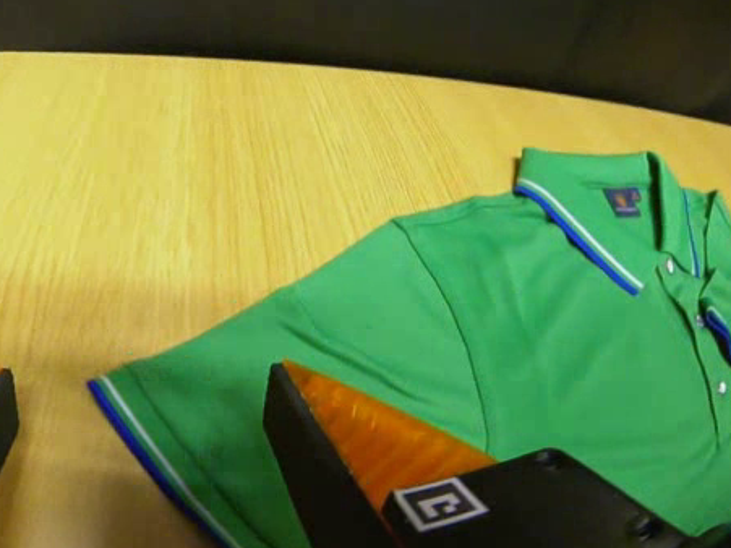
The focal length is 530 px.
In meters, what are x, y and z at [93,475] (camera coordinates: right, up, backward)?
(-0.077, -0.078, -0.139)

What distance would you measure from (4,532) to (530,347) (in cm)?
21.3

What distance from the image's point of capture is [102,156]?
22.9 cm

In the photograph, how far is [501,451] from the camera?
0.185 meters

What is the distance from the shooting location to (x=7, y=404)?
4.75 inches

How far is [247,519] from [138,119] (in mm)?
238

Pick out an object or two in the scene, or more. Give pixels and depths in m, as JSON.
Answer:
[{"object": "green shirt", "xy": [516, 339], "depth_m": 0.227}, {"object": "table", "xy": [29, 258], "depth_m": 0.176}]

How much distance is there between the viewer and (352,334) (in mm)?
204

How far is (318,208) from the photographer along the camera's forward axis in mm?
248

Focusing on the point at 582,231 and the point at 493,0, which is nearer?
the point at 582,231

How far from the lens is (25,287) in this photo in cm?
16.8

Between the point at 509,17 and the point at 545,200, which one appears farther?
the point at 509,17

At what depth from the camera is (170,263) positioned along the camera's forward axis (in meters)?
0.200

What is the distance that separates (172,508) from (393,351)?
0.103 metres

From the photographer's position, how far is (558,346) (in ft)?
0.751

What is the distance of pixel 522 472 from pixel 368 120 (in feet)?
0.875

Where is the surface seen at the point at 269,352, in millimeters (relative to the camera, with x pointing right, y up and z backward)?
(-33, -33, -189)

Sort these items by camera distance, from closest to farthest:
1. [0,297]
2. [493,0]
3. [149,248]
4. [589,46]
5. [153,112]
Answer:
[0,297], [149,248], [153,112], [493,0], [589,46]
